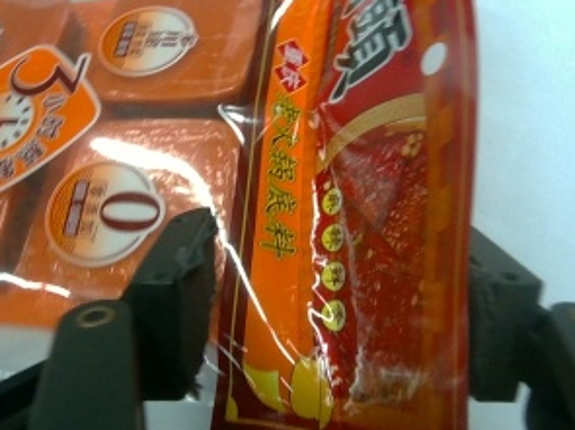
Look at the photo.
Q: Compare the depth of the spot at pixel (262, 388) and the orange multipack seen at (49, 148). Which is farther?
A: The orange multipack seen at (49, 148) sits farther back.
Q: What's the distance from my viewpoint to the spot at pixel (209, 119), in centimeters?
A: Approximately 14.1 centimeters.
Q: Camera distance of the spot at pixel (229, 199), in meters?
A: I'd say 0.131 meters.
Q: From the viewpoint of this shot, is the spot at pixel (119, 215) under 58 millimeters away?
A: No
